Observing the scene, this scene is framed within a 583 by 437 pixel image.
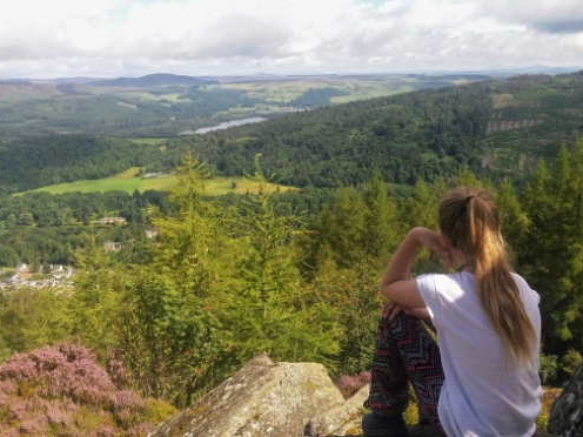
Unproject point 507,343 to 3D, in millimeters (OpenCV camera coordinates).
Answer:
(1266, 736, 2813)

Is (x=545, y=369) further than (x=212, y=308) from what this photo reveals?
Yes

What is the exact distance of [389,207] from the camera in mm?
38918

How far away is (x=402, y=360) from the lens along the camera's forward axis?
12.5 ft

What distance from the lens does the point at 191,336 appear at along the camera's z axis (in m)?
8.46

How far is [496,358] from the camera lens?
2.86 metres

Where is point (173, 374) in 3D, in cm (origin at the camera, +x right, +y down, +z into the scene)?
(-209, 275, 838)

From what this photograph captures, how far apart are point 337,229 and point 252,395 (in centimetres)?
2946

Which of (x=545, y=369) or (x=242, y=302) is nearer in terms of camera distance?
(x=242, y=302)

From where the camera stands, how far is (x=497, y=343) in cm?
284

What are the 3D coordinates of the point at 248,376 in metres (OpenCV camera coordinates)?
(-0.56, 2.06, 6.18)

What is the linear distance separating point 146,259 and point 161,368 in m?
8.88

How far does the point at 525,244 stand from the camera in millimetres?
27250

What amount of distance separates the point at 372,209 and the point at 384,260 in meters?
5.80

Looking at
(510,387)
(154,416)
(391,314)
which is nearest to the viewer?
(510,387)

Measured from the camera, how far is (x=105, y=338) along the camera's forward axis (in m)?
9.25

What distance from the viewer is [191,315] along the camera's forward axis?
27.9 feet

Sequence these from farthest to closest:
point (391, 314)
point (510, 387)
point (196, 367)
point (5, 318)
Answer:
point (5, 318)
point (196, 367)
point (391, 314)
point (510, 387)

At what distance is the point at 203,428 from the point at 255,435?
0.60m

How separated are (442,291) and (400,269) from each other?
2.36 feet

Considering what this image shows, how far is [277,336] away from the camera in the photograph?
918 cm

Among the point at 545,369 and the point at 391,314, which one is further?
the point at 545,369

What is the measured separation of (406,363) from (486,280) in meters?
1.24
